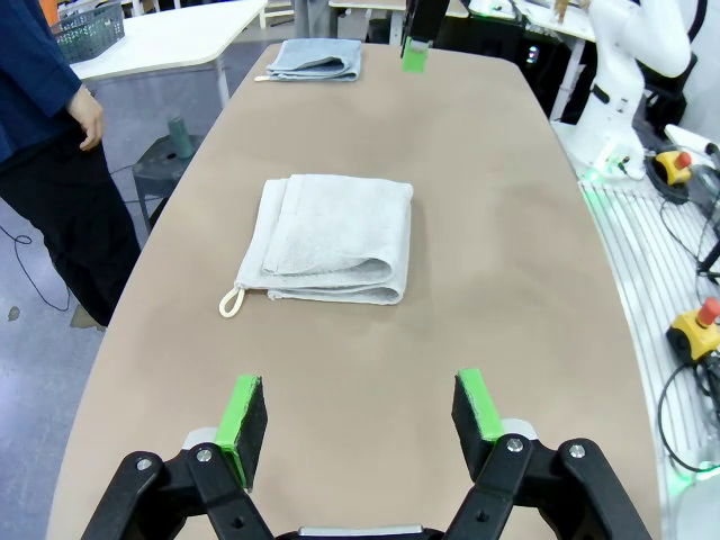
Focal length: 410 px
Could you tell me how far apart pixel 497,442 and pixel 664,305 really are (centimetres)? Just the number. -> 72.6
Find the distance between pixel 700,270 and pixel 392,420. Use centimetres. Just the number. -> 69.2
What is the distance between the camera and pixel 329,204 (centimetres)? Just the number. -> 51.3
Is pixel 75,370 nearer the camera than pixel 497,442, or is it the reverse? -> pixel 497,442
Could you check if pixel 664,305 is closer to the camera than 40 centimeters? -> No
